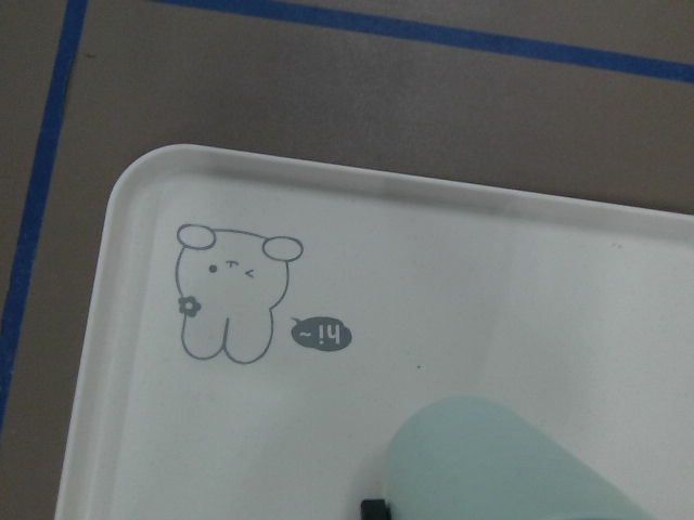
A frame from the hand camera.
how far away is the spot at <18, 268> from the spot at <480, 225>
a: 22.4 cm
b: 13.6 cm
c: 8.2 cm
a
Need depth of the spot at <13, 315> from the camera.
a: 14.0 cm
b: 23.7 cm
b
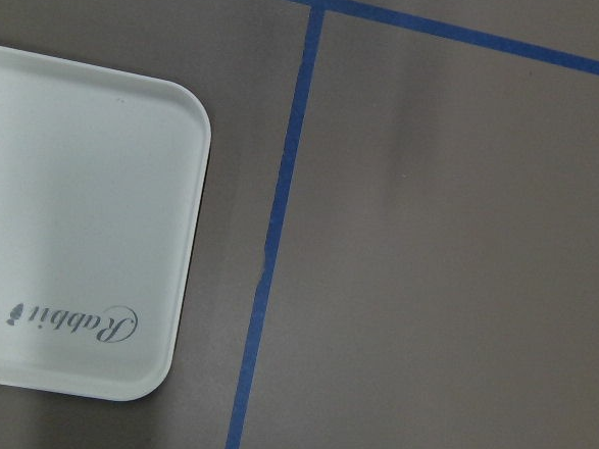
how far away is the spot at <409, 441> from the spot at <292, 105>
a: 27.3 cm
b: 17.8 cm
a
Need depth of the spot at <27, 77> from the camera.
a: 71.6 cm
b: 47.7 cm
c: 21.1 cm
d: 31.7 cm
d
